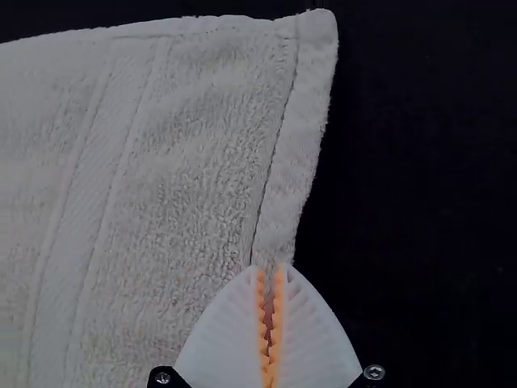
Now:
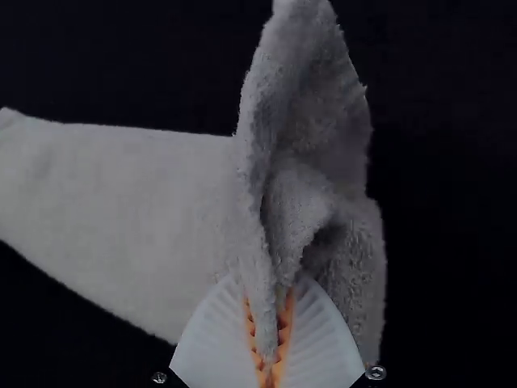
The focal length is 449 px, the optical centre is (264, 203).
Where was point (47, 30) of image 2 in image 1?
out of view
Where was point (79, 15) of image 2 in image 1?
out of view
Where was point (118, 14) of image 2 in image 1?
out of view
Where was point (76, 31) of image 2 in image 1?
out of view
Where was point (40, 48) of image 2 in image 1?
out of view
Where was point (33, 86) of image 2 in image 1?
out of view
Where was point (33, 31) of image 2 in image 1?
out of view
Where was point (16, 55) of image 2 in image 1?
out of view
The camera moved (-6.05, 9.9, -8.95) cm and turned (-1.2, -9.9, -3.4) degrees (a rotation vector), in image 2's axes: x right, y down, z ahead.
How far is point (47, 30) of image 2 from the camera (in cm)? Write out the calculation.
Same point in image 1: out of view, so can't triangulate
Estimated depth ≈ 38.4 cm
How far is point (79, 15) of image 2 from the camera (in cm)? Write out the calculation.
Same point in image 1: out of view, so can't triangulate
Estimated depth ≈ 36.5 cm
